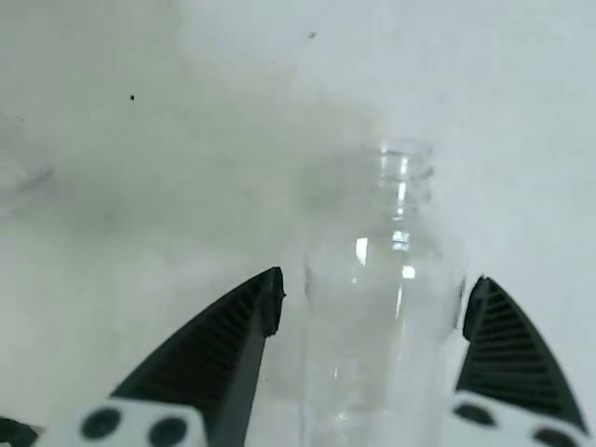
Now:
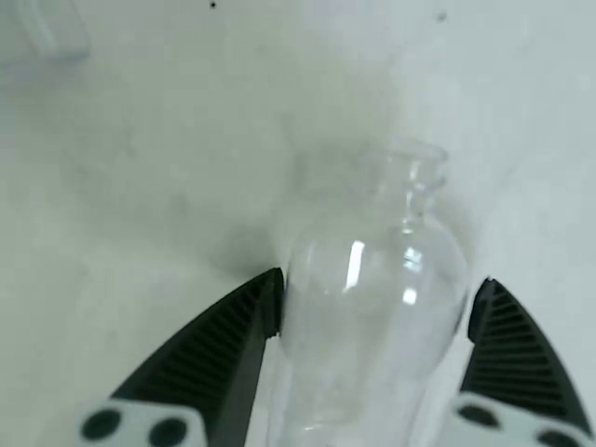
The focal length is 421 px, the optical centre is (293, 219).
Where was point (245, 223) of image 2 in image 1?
[231, 250]
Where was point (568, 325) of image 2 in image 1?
[578, 247]
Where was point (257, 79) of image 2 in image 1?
[191, 134]
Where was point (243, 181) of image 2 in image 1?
[215, 217]
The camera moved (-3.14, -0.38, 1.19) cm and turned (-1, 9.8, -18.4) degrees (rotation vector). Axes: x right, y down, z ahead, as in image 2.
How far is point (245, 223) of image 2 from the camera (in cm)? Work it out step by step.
Match in image 1: (231, 250)
Lens distortion: small
Corrected for the turn = (231, 250) rotated by (1, -9.8, 18.4) degrees = (150, 210)
Disparity in x = 150 - 245 = -95 px
Pixels from centre = 150 - 293 = -143 px
Depth = (focal length · move right - pixels from centre · move ahead) / disparity = (421 · (-3.14) - (-143) · 1.19) / (-95) = (-1321.94 - (-170.17)) / (-95) = -1151.77 / (-95) = 12.1 cm
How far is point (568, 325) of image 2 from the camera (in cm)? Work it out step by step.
Match in image 1: (578, 247)
Lens distortion: small
Corrected for the turn = (578, 247) rotated by (1, -9.8, 18.4) degrees = (464, 307)
Disparity in x = 464 - 568 = -104 px
Pixels from centre = 464 - 293 = 171 px
Depth = (focal length · move right - pixels from centre · move ahead) / disparity = (421 · (-3.14) - 171 · 1.19) / (-104) = (-1321.94 - 203.49) / (-104) = -1525.43 / (-104) = 14.7 cm
